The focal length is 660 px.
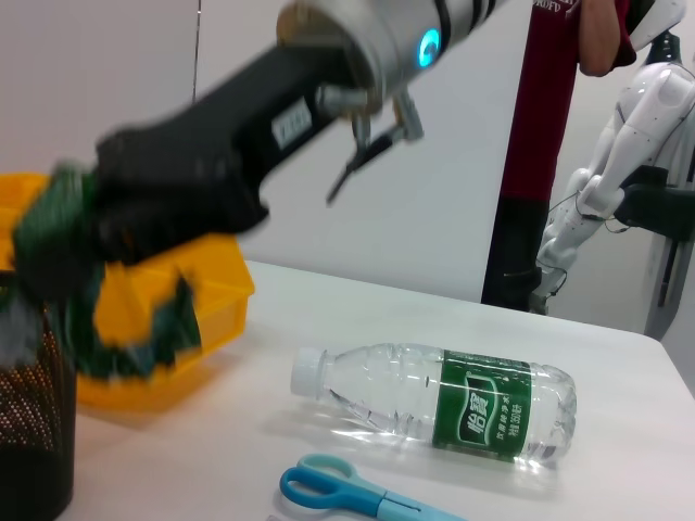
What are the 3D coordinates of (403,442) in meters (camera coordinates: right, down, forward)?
(0.041, 0.117, 0.432)

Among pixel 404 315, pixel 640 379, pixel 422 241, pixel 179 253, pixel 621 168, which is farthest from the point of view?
pixel 621 168

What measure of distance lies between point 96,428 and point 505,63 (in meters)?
0.603

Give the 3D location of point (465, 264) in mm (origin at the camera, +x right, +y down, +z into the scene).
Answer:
(157, 1, 829)

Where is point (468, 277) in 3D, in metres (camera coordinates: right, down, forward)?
(0.161, 0.018, 0.832)

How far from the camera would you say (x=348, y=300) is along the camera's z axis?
0.746 m

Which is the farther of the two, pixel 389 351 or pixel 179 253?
pixel 179 253

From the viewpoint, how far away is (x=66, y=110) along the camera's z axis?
2.731ft

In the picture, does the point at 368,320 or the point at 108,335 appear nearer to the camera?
the point at 108,335

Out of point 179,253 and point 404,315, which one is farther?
point 404,315

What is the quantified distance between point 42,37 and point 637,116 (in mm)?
1545

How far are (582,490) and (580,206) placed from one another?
1.580 meters

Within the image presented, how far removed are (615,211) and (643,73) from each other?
1.330 ft

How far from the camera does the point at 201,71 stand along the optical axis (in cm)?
84.9

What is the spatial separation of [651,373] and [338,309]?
0.308 m

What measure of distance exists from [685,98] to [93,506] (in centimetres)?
184.5

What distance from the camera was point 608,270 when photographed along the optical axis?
2.455 meters

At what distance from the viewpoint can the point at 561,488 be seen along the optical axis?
1.312 ft

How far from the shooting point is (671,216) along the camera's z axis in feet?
6.190

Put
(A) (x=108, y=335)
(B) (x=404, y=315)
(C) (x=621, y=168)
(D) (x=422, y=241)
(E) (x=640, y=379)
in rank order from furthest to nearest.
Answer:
(C) (x=621, y=168)
(D) (x=422, y=241)
(B) (x=404, y=315)
(E) (x=640, y=379)
(A) (x=108, y=335)

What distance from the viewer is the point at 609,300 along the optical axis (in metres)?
2.472

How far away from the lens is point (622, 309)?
246.5 cm

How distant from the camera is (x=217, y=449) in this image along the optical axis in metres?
0.396
